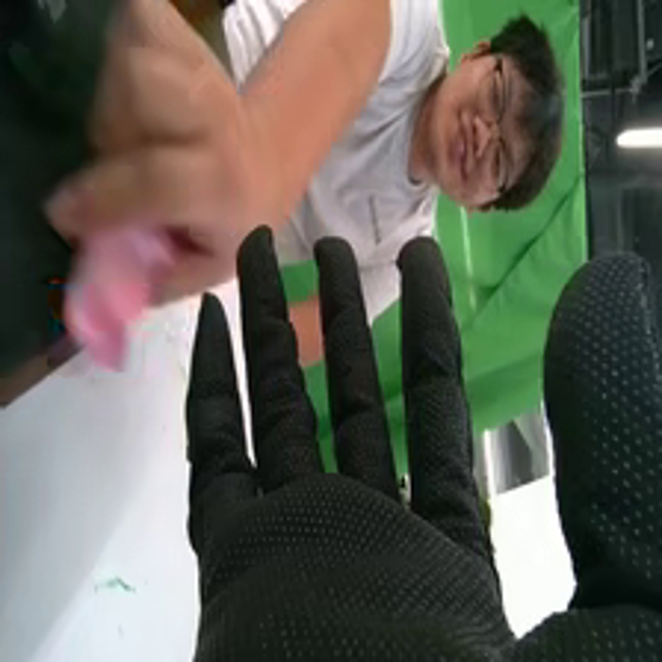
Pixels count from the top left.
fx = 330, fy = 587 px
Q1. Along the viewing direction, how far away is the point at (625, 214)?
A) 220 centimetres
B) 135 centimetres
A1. A)

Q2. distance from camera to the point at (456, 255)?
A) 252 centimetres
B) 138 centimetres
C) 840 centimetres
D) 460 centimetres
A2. B)

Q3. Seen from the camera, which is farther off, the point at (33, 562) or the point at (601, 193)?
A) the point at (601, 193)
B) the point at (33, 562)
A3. A)

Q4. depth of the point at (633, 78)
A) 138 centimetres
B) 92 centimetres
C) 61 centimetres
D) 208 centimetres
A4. D)

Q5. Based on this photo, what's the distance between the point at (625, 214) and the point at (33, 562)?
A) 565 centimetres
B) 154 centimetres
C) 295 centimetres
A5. C)

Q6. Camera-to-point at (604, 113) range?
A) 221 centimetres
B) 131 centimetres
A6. A)

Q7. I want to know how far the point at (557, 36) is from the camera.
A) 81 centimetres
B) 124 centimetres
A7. B)

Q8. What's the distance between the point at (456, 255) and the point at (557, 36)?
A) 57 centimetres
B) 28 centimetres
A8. A)

